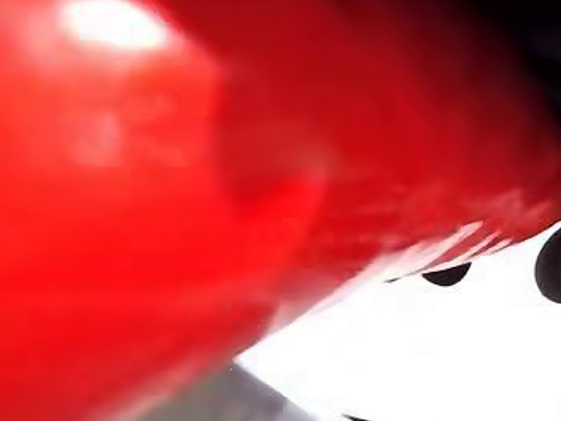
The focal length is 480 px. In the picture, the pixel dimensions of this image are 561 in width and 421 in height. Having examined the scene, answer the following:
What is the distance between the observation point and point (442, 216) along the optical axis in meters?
0.068

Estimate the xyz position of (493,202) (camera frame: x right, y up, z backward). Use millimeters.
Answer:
(33, 1, -71)

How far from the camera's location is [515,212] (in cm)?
8.1

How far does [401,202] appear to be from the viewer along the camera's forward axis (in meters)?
0.040

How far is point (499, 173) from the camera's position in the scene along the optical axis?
6.3 centimetres

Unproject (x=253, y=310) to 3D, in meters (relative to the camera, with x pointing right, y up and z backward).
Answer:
(-0.002, -0.008, -0.036)

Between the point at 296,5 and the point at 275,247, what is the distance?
0.016m

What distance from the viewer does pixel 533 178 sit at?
7.6cm

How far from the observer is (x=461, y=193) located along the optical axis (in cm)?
6.2

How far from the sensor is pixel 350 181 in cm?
3.5

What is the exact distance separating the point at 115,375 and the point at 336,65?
2.5 centimetres

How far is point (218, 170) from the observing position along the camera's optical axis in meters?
0.031

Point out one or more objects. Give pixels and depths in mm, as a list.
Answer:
- red vegetable [65, 180]: 27 mm
